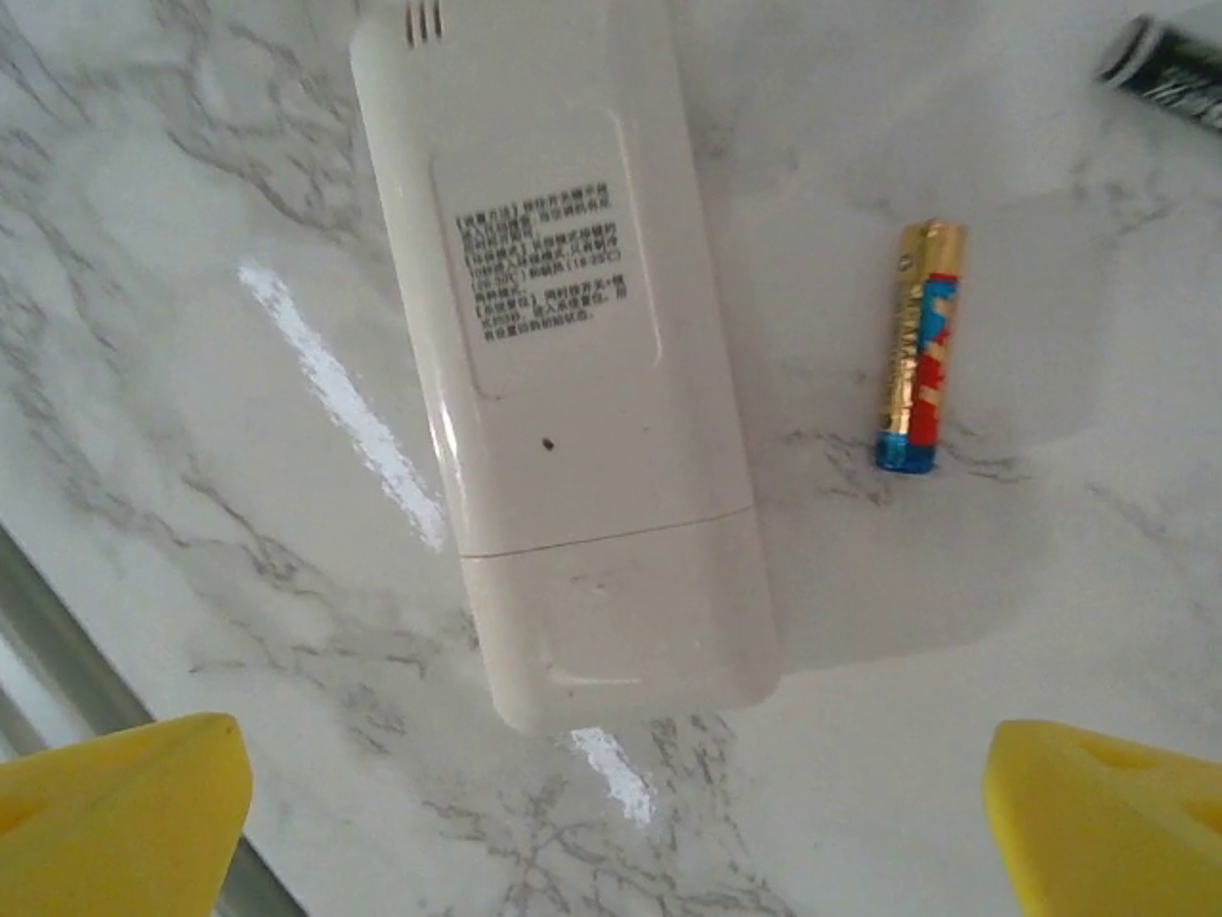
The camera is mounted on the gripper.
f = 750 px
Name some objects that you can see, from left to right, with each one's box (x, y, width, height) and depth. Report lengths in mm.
1. white remote control: [353, 0, 426, 732], 121 mm
2. gold battery: [880, 220, 86, 216], 124 mm
3. black battery: [1098, 15, 124, 119], 117 mm

